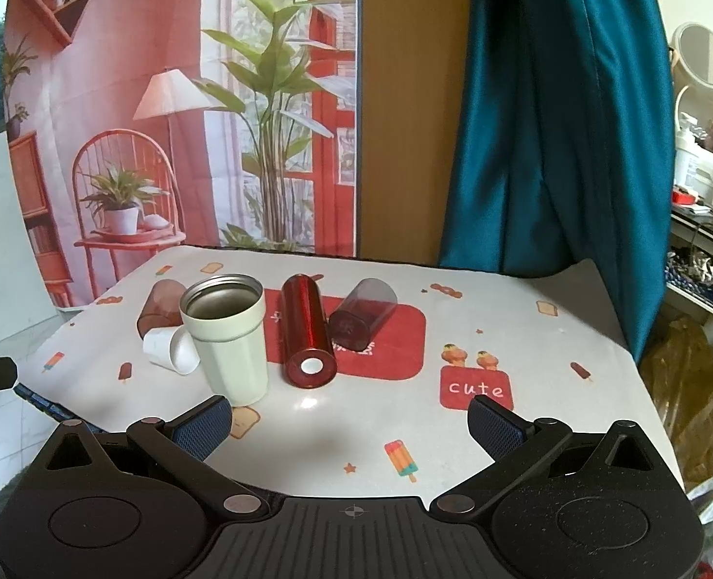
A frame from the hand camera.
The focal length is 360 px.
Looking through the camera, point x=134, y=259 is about 0.99 metres away.
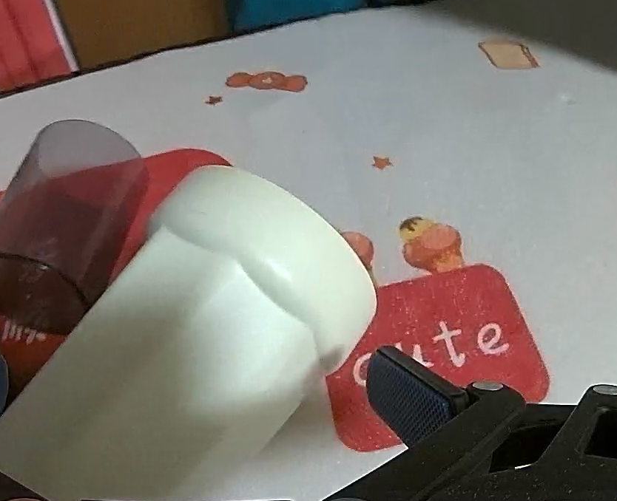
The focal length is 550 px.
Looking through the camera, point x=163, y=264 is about 0.17 metres away.
